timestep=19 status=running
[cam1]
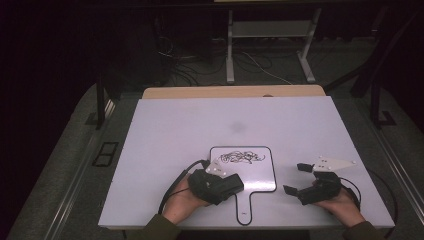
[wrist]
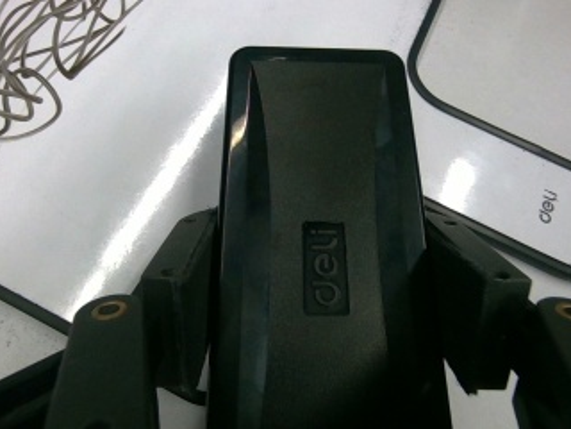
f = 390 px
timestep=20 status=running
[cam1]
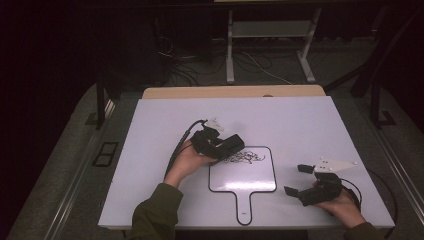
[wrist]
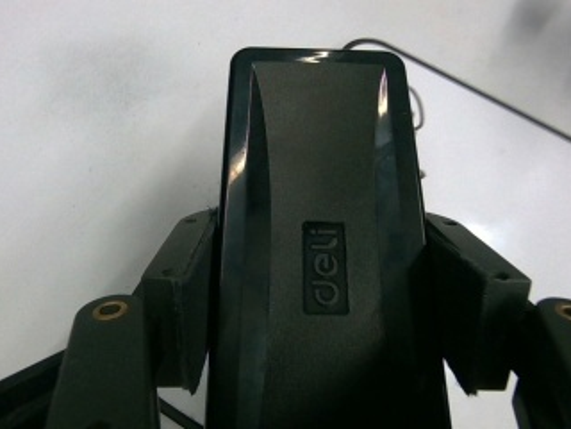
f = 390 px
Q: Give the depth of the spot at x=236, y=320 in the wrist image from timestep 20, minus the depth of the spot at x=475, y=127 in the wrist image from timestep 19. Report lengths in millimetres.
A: -65 mm
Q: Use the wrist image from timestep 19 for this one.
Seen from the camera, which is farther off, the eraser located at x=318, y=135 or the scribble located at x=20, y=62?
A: the scribble
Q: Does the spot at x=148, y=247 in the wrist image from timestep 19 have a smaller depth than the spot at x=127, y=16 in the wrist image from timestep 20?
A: yes
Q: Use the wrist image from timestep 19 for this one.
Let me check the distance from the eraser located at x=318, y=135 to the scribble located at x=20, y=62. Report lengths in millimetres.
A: roughly 114 mm
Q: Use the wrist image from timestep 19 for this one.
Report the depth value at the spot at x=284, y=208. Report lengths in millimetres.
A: roughly 81 mm
